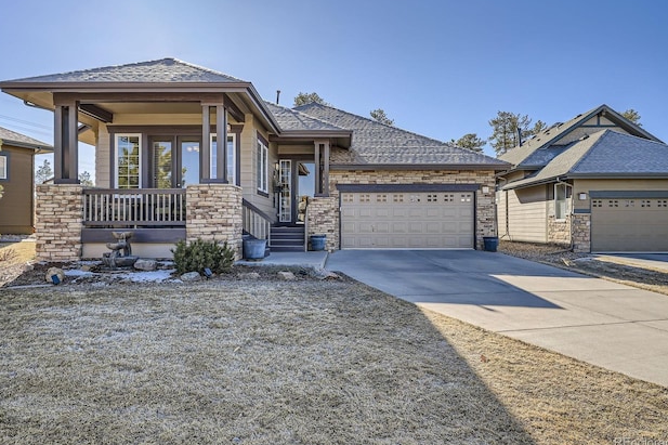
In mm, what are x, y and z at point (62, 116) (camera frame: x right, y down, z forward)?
(-6020, -2353, 8497)

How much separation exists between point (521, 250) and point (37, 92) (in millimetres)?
14779

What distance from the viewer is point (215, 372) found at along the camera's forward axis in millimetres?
3091

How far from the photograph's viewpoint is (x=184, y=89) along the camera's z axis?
8099mm

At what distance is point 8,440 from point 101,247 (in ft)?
23.7

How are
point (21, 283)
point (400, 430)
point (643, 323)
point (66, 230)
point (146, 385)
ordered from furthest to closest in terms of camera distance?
1. point (66, 230)
2. point (21, 283)
3. point (643, 323)
4. point (146, 385)
5. point (400, 430)

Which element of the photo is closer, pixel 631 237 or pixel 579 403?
pixel 579 403

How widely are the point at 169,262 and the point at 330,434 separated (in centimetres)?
703

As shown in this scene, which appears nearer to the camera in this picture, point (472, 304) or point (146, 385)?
point (146, 385)

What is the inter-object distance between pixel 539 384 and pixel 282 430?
6.61ft

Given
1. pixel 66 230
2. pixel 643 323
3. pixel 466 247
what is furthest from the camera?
pixel 466 247

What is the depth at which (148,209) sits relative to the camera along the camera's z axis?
9.13 m

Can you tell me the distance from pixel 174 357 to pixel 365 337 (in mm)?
1850

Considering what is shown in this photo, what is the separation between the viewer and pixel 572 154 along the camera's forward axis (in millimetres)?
15025

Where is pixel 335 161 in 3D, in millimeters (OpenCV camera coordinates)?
(39, -1985, 12460)

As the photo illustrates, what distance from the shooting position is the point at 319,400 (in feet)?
8.76

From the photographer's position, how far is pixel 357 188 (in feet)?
41.2

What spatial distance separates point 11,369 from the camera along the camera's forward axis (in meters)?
3.11

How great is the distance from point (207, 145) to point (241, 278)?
120 inches

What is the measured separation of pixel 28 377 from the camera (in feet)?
9.75

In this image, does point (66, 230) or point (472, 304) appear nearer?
point (472, 304)

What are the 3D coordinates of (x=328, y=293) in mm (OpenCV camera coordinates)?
(-84, 1127, 6022)

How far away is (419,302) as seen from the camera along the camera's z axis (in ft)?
18.2
